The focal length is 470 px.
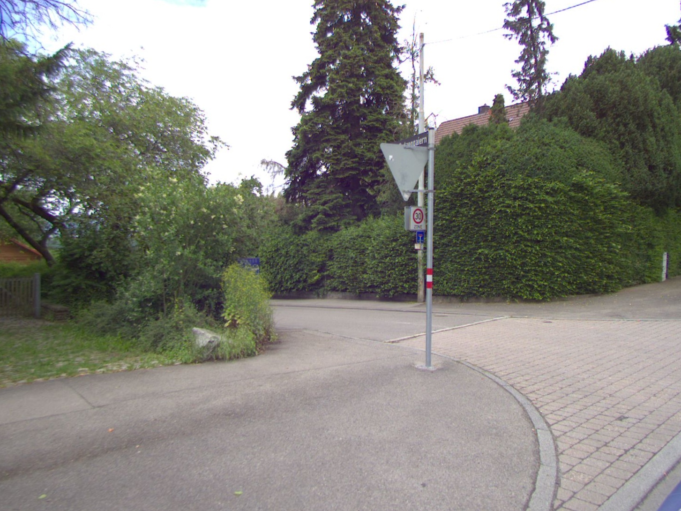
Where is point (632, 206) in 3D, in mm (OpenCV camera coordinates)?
(9850, -1599, 16032)

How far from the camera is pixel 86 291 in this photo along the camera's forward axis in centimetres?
1376

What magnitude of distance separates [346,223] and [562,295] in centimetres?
950

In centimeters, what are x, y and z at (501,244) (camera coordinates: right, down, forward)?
(513, -36, 1501)

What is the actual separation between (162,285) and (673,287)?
15970 millimetres

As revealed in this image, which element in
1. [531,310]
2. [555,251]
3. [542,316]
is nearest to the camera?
[542,316]

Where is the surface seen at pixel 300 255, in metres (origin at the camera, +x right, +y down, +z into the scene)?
(-1.91, -0.01, 21.97)

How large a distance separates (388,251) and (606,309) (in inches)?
295

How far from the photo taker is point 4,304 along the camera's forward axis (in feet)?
42.0

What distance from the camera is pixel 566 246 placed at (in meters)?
14.7

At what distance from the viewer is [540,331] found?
9.66 m

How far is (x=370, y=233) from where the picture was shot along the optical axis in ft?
63.3

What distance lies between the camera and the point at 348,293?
20308mm

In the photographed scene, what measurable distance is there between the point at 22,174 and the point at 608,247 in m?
18.4

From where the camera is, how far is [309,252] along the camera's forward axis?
2158cm

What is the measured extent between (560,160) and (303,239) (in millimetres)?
11789

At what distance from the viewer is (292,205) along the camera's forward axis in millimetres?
25535

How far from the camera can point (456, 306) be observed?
1505 centimetres

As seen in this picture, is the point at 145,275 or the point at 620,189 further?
the point at 620,189

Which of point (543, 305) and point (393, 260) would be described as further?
point (393, 260)

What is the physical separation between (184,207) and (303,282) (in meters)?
14.3

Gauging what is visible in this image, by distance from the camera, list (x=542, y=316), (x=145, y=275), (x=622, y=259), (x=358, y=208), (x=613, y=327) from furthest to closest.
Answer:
(x=358, y=208), (x=622, y=259), (x=542, y=316), (x=613, y=327), (x=145, y=275)

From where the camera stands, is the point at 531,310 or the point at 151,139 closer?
the point at 531,310
